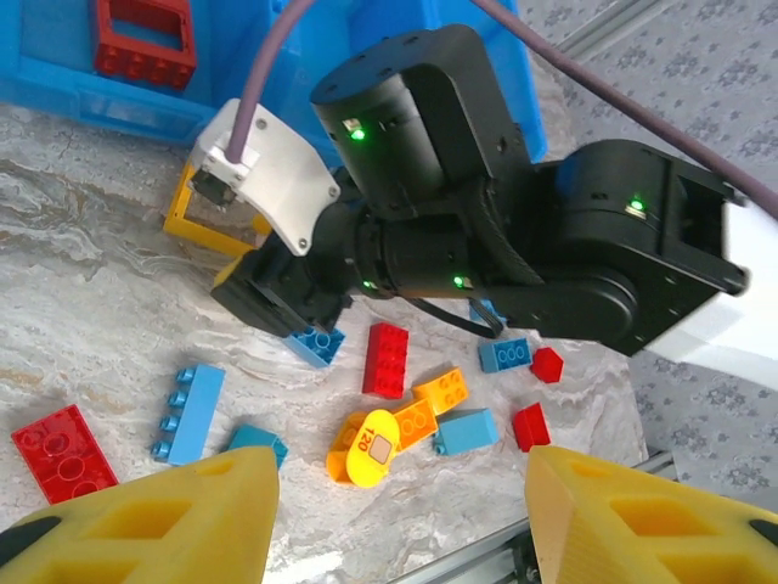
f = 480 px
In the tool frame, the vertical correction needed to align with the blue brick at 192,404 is 12 cm down.
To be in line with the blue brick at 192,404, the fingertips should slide 13 cm to the left.
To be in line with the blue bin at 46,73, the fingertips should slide 20 cm to the left.
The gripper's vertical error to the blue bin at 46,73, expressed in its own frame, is 7 cm up.
